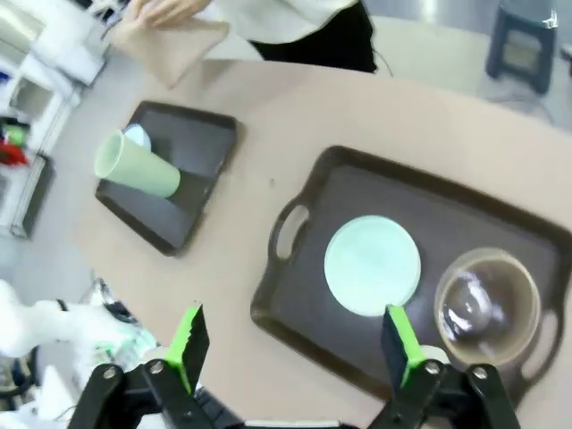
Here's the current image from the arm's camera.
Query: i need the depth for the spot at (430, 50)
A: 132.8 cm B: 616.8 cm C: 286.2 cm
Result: A
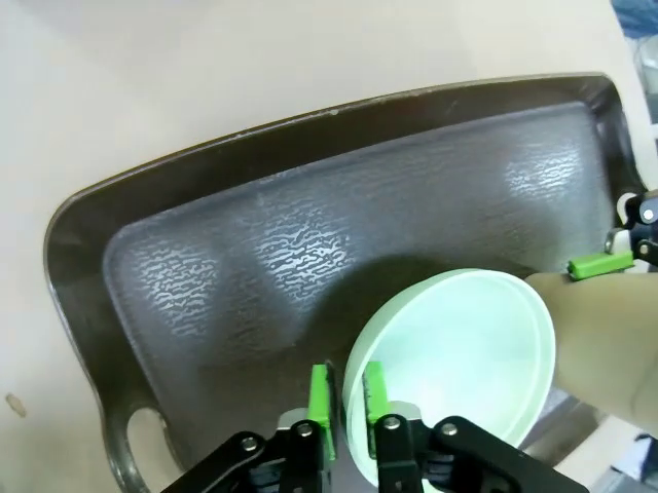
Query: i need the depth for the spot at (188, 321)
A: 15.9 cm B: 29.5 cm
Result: A
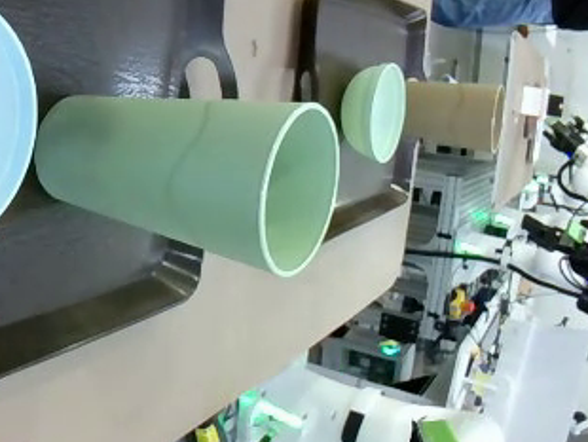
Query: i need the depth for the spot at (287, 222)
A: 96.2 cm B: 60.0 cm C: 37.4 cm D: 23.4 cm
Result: C
